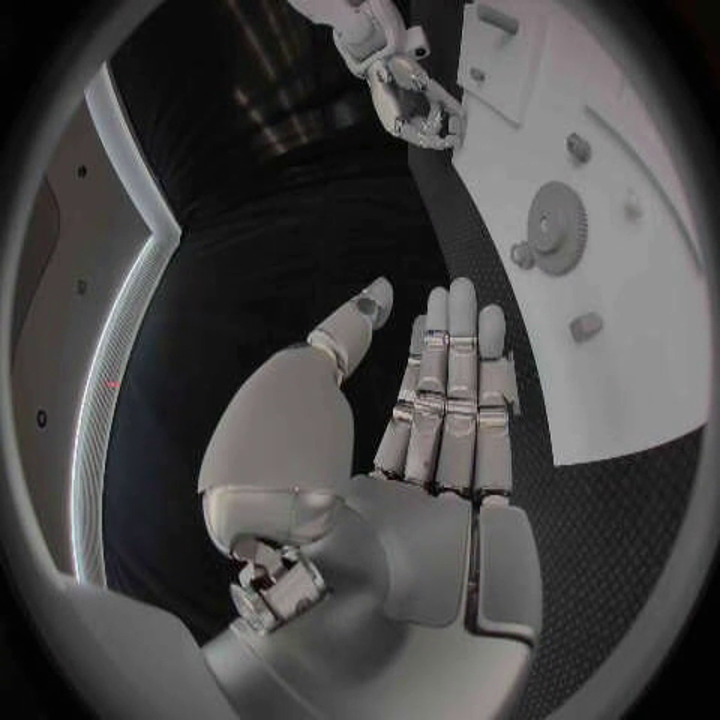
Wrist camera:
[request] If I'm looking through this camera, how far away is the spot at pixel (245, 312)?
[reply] 795 mm
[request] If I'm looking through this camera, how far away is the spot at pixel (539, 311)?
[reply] 153 mm
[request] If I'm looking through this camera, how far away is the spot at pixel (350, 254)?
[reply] 850 mm
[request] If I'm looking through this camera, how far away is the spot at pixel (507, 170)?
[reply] 154 mm
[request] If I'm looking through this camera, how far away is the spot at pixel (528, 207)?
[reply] 140 mm
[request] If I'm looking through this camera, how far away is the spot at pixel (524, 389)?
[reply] 186 mm
